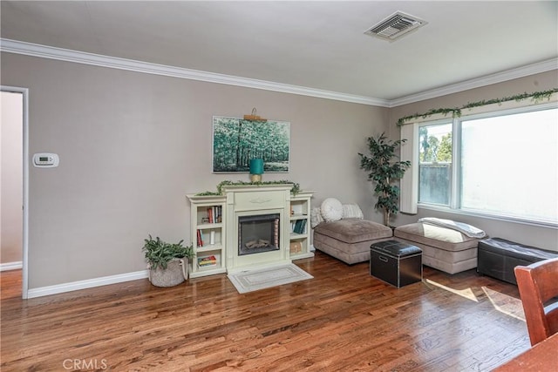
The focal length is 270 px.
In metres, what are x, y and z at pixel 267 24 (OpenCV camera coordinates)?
(-0.10, -1.40, 2.36)

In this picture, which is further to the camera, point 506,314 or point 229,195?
point 229,195

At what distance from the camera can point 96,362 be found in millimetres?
1896

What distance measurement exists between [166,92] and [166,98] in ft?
0.22

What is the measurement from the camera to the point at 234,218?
355 centimetres

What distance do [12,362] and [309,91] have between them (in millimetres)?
4311

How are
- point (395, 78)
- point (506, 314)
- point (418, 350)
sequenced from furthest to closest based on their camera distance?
1. point (395, 78)
2. point (506, 314)
3. point (418, 350)

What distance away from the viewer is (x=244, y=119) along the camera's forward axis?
3.83m

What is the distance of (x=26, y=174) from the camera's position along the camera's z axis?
283 centimetres

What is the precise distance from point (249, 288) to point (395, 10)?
296 cm

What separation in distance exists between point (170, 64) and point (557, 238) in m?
4.99

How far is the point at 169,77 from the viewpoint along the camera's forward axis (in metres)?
3.41

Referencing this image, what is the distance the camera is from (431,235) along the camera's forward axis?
361 cm

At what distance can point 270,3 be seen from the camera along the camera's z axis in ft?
6.75

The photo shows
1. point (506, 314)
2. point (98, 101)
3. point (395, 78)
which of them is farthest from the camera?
point (395, 78)

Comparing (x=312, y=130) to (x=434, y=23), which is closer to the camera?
(x=434, y=23)

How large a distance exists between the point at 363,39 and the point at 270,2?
106 cm

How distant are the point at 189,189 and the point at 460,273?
3.69m

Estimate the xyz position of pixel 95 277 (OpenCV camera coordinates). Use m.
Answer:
(-2.11, 1.05, 3.13)

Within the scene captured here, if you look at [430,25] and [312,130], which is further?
[312,130]

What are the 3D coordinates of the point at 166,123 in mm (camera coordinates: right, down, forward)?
(-1405, -787, 3416)

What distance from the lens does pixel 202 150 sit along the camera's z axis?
11.9ft

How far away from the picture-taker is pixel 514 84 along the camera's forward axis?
11.4ft
